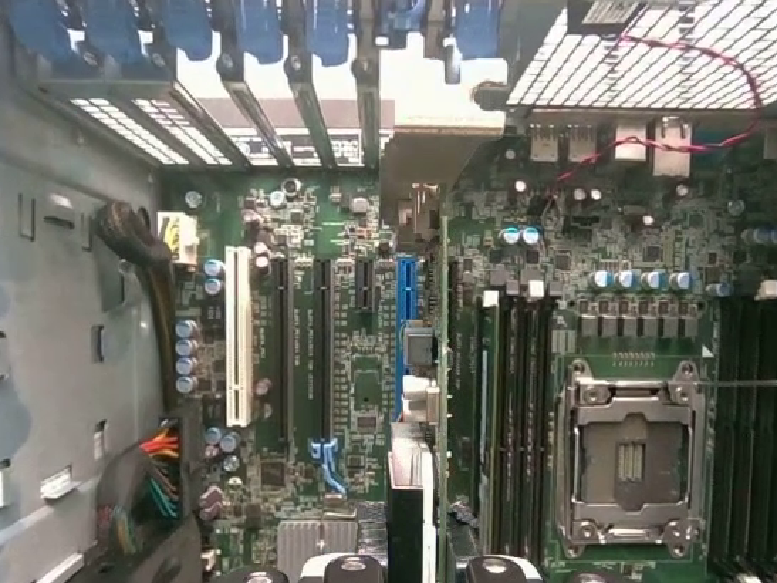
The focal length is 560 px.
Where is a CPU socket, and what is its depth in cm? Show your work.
Location: (631, 465)
Edge pixels: (629, 543), (631, 379)
Apparent size = √((631 - 629)² + (543 - 379)²) = 164 px
Physical size ≈ 8.4 cm
Distance = focal length · physical size / apparent size = 560 · 8.4 / 164 = 28.7 cm
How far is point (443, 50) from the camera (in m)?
0.16
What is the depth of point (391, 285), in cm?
27.9
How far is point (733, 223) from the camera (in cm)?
27.9
